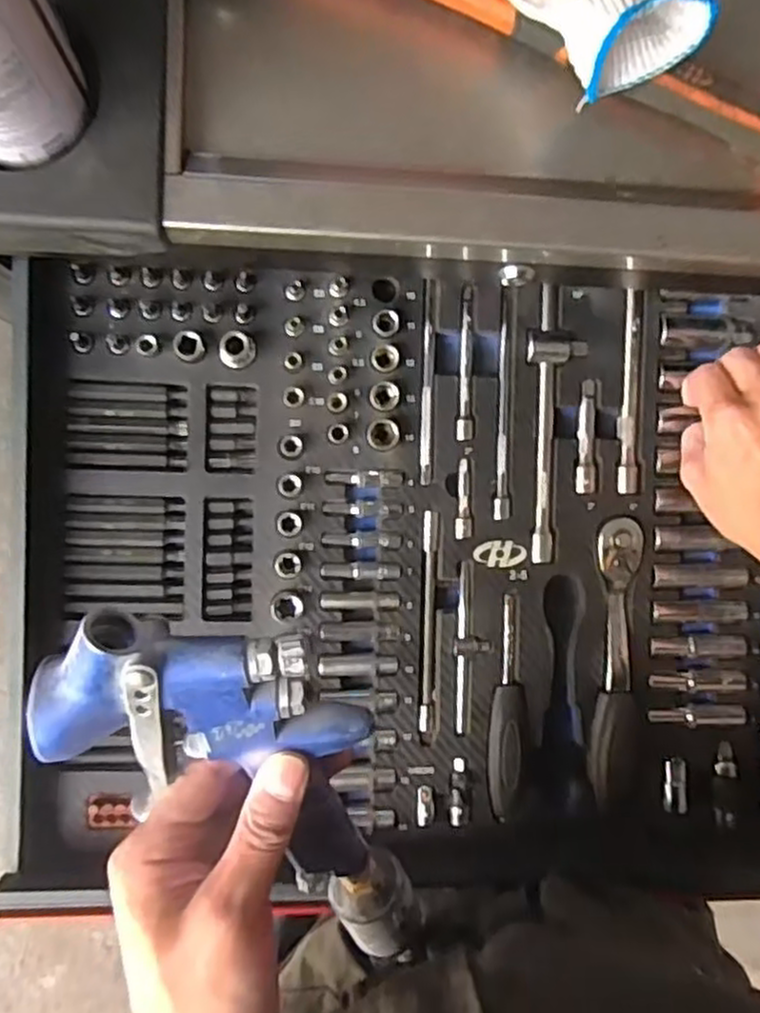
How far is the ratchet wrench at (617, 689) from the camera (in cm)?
49.5
